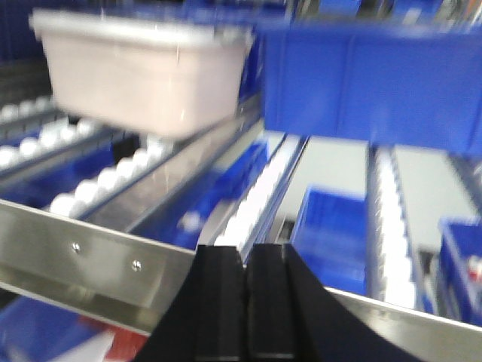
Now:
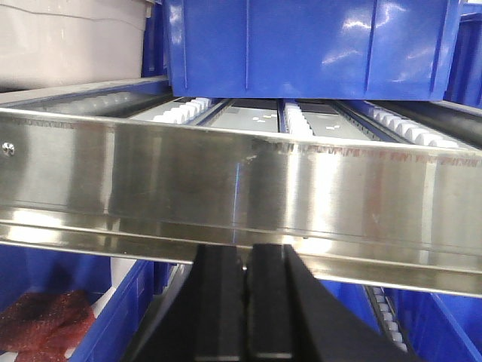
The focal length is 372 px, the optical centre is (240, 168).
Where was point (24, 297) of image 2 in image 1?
hidden
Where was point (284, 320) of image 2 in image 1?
on the gripper
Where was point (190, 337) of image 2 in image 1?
on the gripper
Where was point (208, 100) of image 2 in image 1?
[299, 140]
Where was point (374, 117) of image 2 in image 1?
[477, 172]
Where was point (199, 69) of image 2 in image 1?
[293, 111]
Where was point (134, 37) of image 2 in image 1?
[233, 82]
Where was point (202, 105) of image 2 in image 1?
[293, 151]
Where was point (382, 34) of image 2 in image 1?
out of view
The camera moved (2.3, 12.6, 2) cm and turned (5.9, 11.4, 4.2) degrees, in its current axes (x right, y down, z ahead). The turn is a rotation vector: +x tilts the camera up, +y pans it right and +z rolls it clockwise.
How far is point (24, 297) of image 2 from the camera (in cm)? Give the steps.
Match in image 1: hidden, so can't triangulate
Depth by eye ≈ 94.2 cm
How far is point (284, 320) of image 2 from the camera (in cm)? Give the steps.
Match in image 1: it moves with the camera, so can't triangulate
Depth by eye ≈ 8.1 cm
